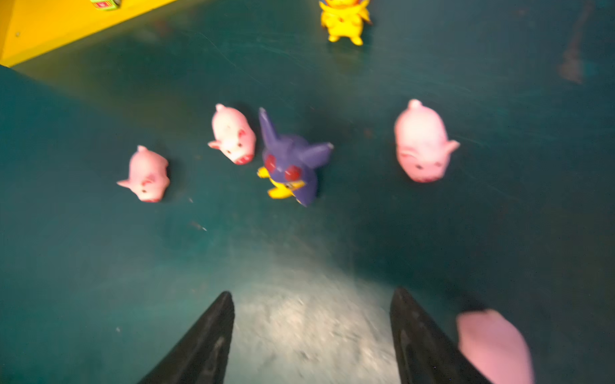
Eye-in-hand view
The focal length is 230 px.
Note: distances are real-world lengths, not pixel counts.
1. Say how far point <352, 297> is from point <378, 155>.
Best guess: 0.102 metres.
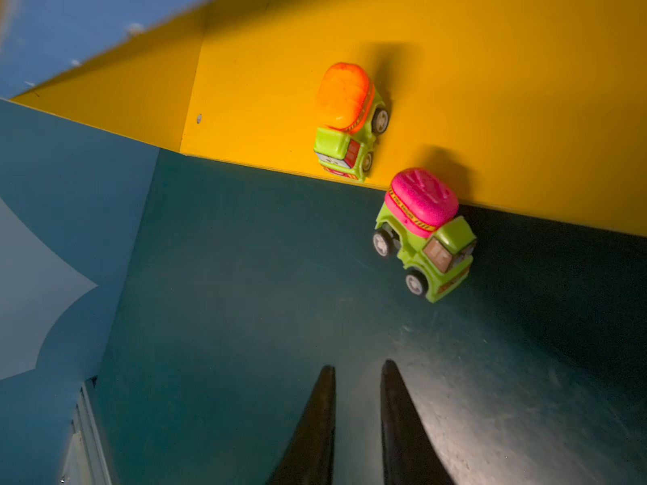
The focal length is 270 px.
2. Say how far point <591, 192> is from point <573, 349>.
Best guess: 0.058 metres.
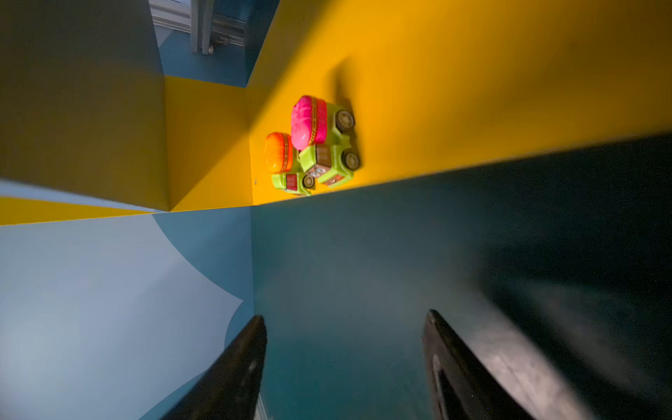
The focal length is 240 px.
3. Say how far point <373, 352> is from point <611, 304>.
Best guess: 0.125 metres.
